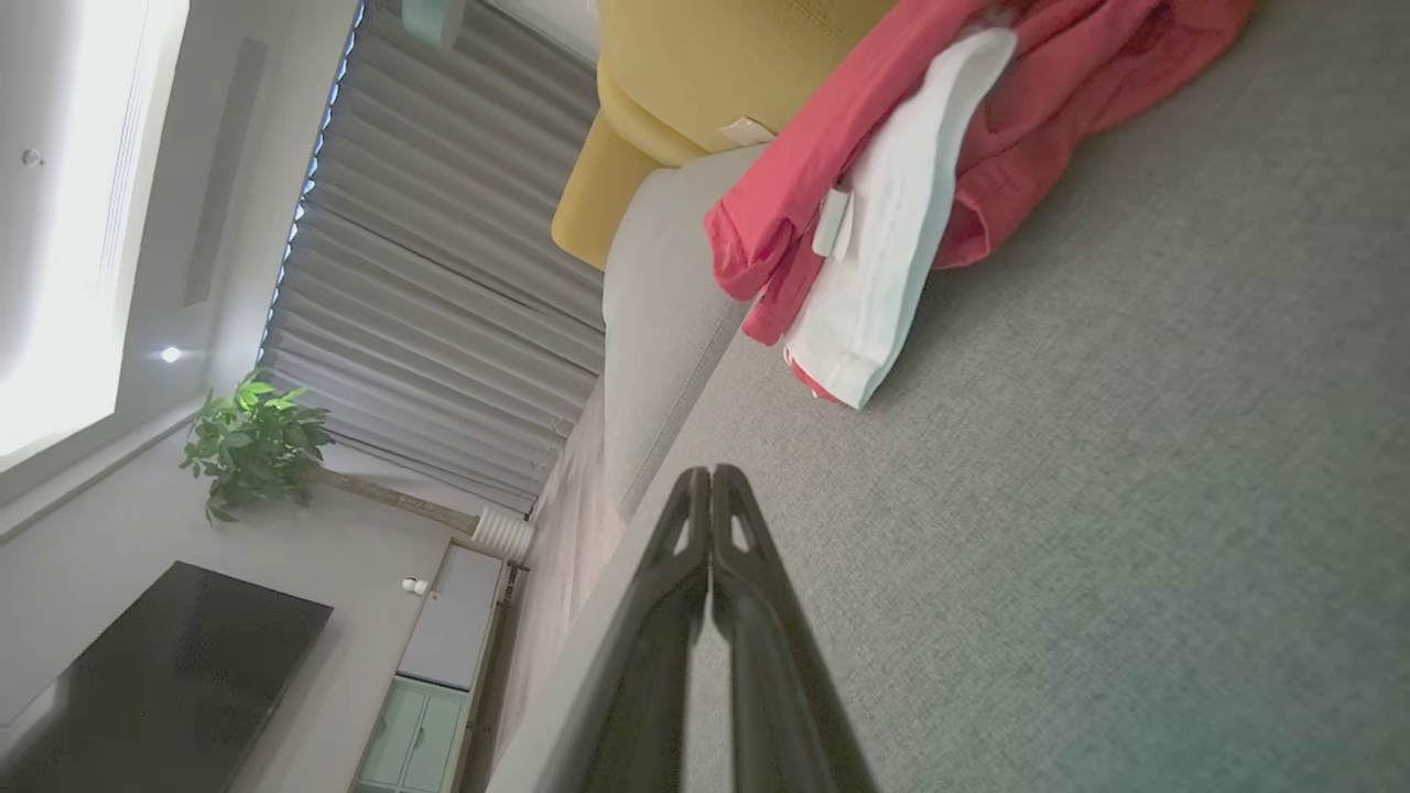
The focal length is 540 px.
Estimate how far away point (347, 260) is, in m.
3.410
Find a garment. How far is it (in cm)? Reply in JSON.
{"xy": [914, 176], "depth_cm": 17.3}
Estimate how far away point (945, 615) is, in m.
0.161
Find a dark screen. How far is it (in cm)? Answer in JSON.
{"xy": [143, 673], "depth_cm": 197.6}
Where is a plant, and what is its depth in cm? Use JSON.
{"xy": [255, 441], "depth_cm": 293.2}
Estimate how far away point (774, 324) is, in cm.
24.9
